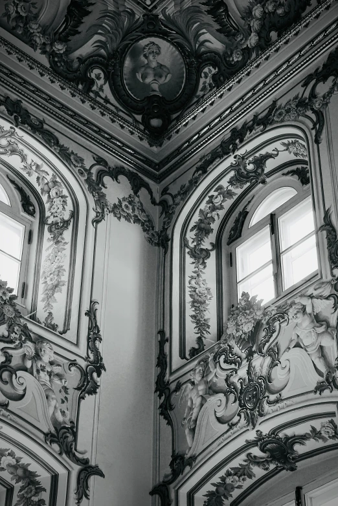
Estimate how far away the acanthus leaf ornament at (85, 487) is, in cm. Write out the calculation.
Edges: (100, 468), (76, 503)
Physical size ≈ 30.1 cm
Size in the image = sqrt((100 - 76)^2 + (503 - 468)^2) = 42 px
Focal length ≈ 790 px
Depth = focal length * physical size / size in the image = 790 * 30.1 / 42 = 566.2 cm
